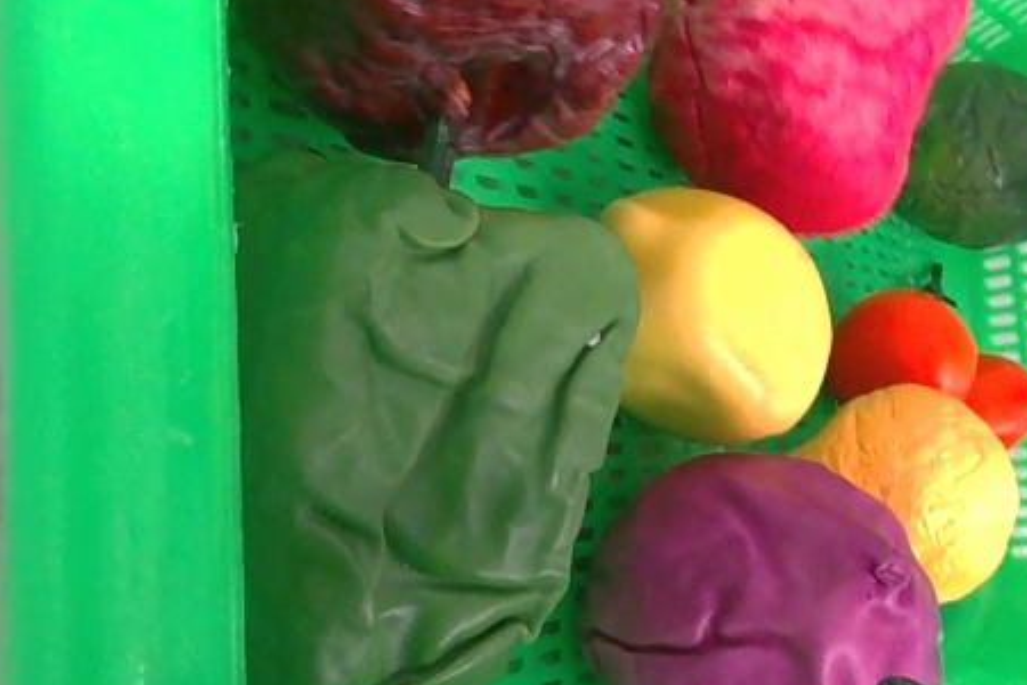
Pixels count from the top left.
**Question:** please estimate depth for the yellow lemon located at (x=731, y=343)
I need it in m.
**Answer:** approximately 0.182 meters

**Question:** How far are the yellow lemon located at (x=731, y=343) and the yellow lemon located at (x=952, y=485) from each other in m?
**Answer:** approximately 0.084 meters

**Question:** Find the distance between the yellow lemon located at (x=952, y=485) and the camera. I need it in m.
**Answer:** approximately 0.223 meters

